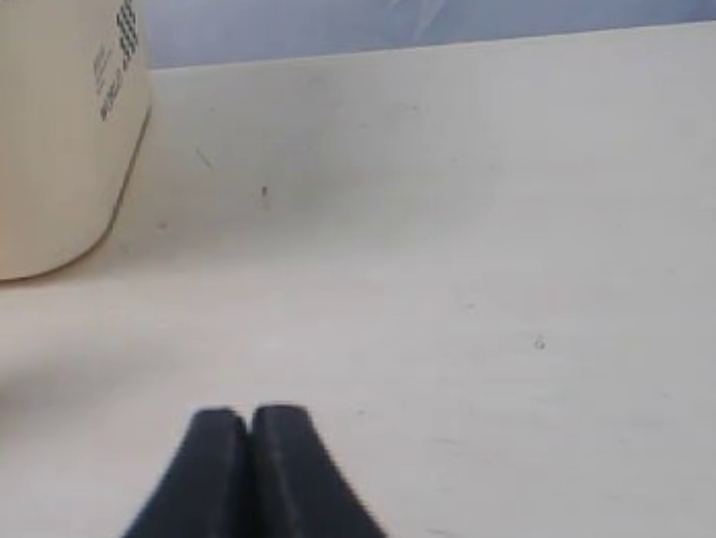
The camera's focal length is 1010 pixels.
[INFO] the spot at <415, 155> depth value: 55.4 cm
[INFO] camera range to the spot at <185, 257>: 48.7 cm
[INFO] the spot at <690, 231> distance from viewpoint: 47.5 cm
[INFO] the spot at <300, 116> rearward offset from the spot at <40, 109>: 17.6 cm
[INFO] the spot at <641, 294> distance from viewpoint: 44.0 cm
